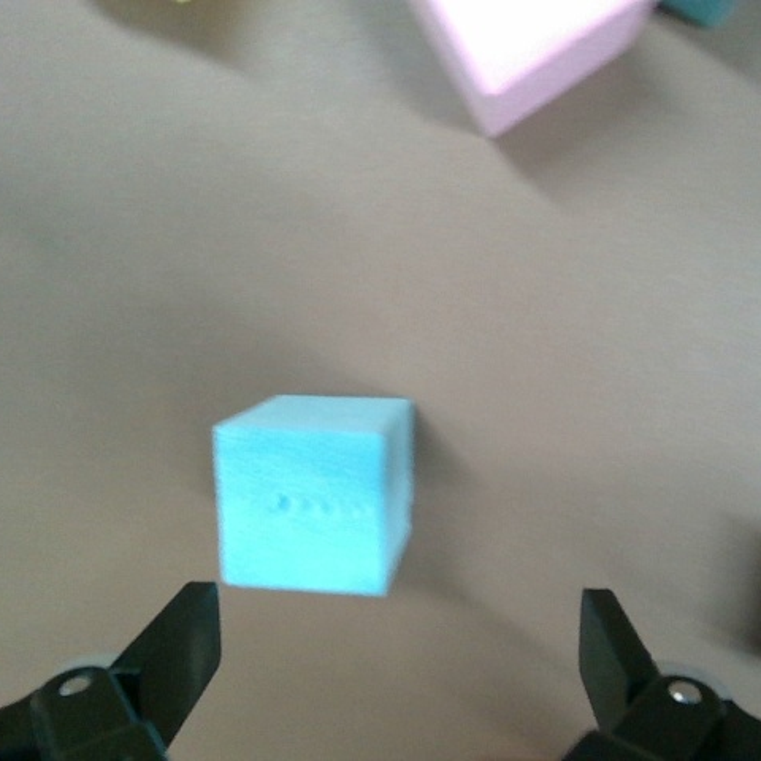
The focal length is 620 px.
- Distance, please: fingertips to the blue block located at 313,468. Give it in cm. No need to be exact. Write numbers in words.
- six centimetres
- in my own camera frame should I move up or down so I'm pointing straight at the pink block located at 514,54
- up
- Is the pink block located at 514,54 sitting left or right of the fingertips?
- right
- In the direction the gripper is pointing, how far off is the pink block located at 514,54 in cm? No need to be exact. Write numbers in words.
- three centimetres
